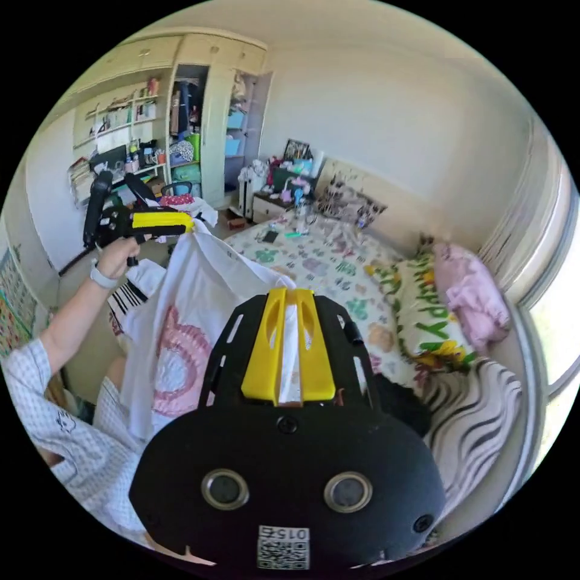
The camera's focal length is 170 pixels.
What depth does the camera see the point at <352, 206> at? From where the picture was taken, the point at <352, 206> is about 145 cm away.
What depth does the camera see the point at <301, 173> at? From where the picture was taken, the point at <301, 173> is about 158 cm away.
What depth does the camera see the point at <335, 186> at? From where the picture was taken, the point at <335, 186> is about 150 cm away.
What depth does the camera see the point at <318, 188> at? From where the picture was taken, the point at <318, 188> is about 176 cm away.
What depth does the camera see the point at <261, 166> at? From where the picture was taken, the point at <261, 166> is about 167 cm away.
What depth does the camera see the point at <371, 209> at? From where the picture was taken, the point at <371, 209> is about 141 cm away.
